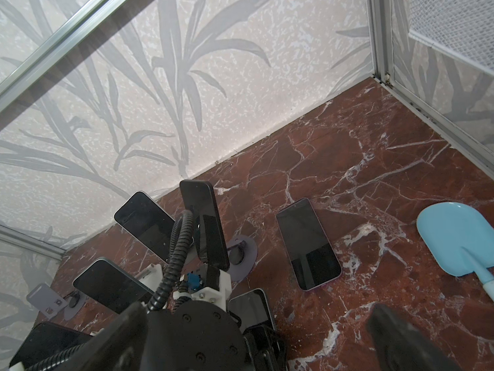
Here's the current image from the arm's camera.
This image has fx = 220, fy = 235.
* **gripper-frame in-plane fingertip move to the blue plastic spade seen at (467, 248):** right by 254mm and down by 95mm
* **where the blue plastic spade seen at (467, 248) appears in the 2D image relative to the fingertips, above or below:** above
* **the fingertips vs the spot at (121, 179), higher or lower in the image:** lower
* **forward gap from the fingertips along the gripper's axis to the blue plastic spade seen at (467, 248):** 150mm
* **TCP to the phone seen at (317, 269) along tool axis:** 196mm
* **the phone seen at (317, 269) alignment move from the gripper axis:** right by 93mm and down by 175mm
